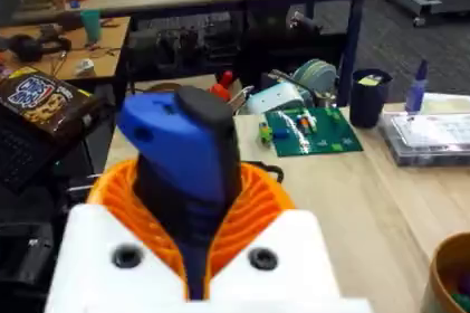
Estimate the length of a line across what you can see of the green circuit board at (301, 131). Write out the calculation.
True size ~ 15.9 cm
Opposite edges: (274, 133), (350, 128)
Apparent size = sqrt((350 - 274)**2 + (133 - 128)**2) = 76 px
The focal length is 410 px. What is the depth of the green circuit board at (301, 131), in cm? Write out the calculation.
Depth = focal length * true size / apparent size = 410 * 15.9 / 76 = 85.8 cm
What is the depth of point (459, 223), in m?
0.622
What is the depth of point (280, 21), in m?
2.441
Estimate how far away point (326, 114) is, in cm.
90.7
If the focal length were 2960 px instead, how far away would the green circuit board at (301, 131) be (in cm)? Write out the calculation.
Depth = focal length * true size / apparent size = 2960 * 15.9 / 76 = 619.3 cm
